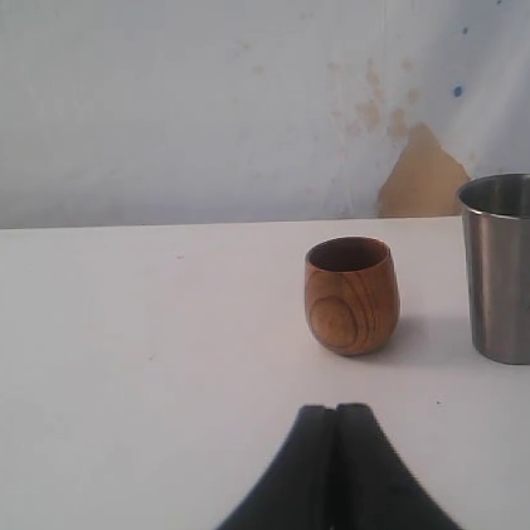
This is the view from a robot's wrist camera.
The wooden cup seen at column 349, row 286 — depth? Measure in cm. The camera sees the wooden cup seen at column 349, row 286 at a depth of 44.1 cm.
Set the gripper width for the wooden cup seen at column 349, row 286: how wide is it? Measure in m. From the image, the width of the wooden cup seen at column 349, row 286 is estimated at 0.069 m.
